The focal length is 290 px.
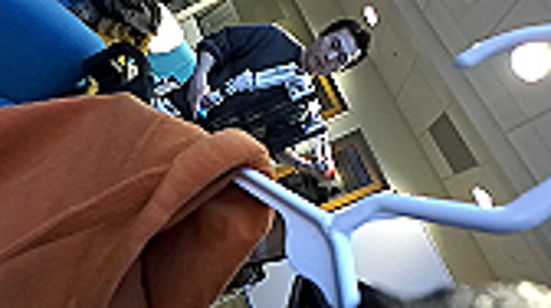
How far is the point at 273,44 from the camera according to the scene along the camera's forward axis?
3.588 feet

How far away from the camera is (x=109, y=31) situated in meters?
1.456

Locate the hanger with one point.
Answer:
(329, 234)

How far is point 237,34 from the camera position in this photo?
42.28 inches

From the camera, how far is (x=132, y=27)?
151.0 centimetres

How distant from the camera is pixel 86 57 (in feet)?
2.943

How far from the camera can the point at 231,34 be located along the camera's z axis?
42.32 inches

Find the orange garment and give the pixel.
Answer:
(106,198)

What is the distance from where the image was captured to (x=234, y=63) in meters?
1.095
